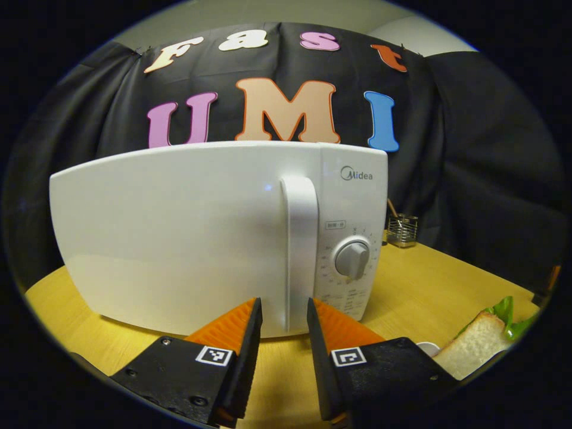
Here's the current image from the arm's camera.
From where the picture was taken, the surface at (x=133, y=247) is about 120mm away.
Between the microwave at (x=190, y=232) and the table at (x=429, y=286), the more distant from the lens is the table.
Between the table at (x=429, y=286) and the microwave at (x=190, y=232), the distance is 412mm.
The surface at (x=419, y=251) is at a depth of 452mm.
Checking the surface at (x=131, y=223) against the surface at (x=420, y=111), the farther from the camera turns out to be the surface at (x=420, y=111).
